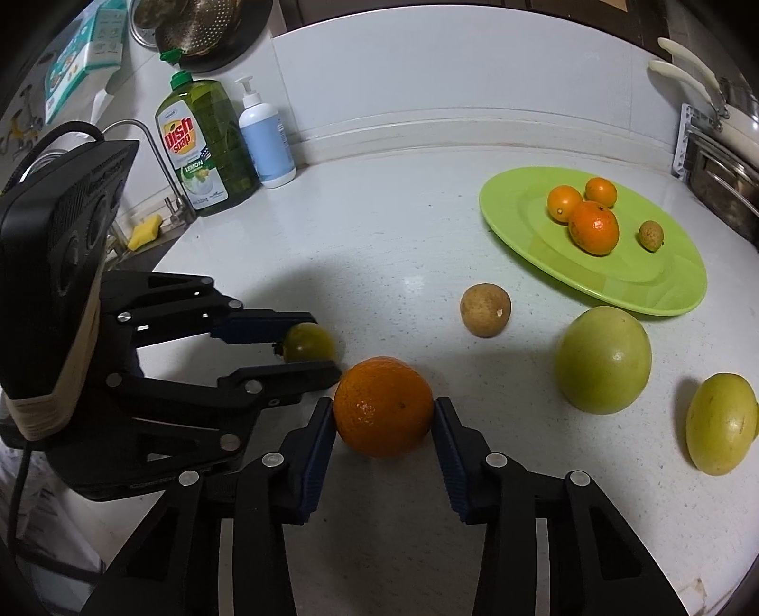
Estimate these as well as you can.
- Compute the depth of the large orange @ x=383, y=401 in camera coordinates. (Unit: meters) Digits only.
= 0.102
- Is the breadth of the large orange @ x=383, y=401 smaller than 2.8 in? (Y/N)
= Y.
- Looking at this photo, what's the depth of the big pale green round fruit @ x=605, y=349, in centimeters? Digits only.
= 9.2
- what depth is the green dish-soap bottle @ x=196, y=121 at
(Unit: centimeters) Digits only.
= 26.0
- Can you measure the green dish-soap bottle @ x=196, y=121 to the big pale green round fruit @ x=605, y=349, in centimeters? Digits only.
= 47.8
